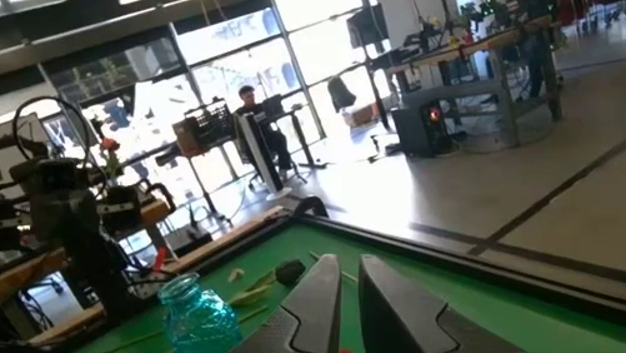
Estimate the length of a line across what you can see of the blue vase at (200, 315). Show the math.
Real span ≈ 6.6 cm
Edge pixels: (165, 332), (226, 304)
Span in pixels = √((226 − 165)² + (332 − 304)²) = 67 px
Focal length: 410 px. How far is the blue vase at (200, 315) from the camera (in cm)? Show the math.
Depth = focal length × real span ÷ span in pixels = 410 × 6.6 ÷ 67 = 40.4 cm
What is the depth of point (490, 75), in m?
3.14
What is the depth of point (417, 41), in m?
3.71
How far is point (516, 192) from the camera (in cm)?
243.2
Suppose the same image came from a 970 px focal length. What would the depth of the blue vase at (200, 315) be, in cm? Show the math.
Depth = focal length × real span ÷ span in pixels = 970 × 6.6 ÷ 67 = 95.6 cm
